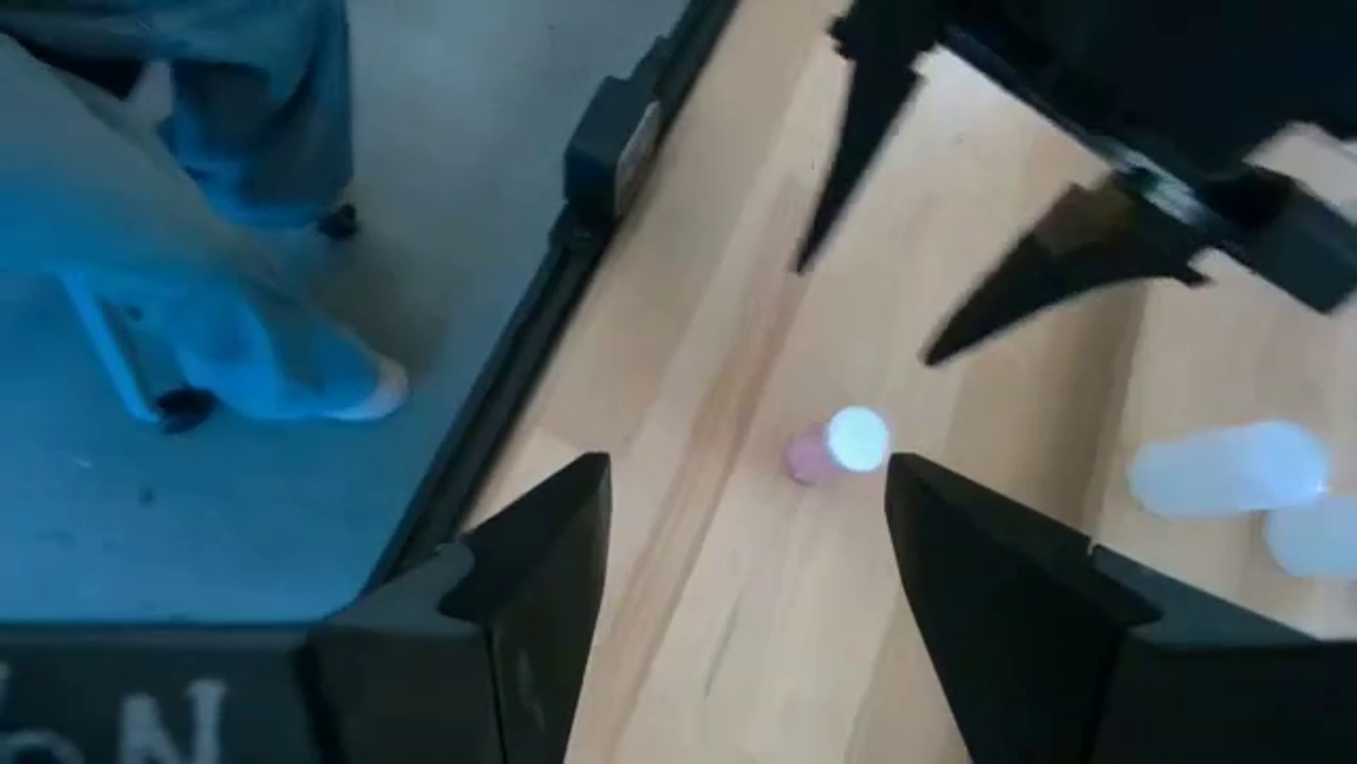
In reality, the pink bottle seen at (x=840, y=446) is 0.020 metres wide.
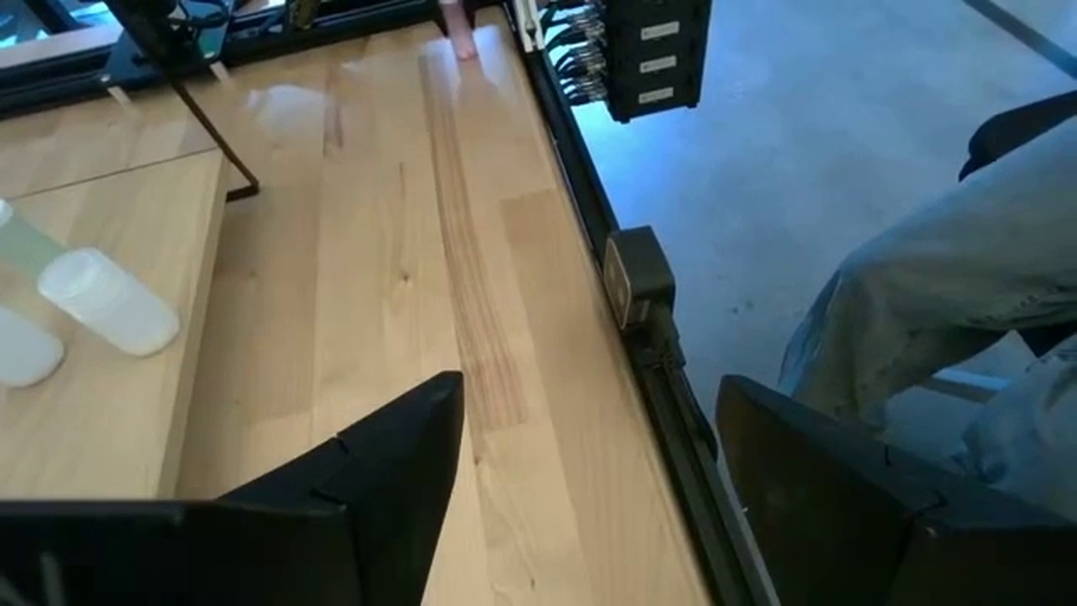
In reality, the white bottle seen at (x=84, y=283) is 0.035 metres wide.
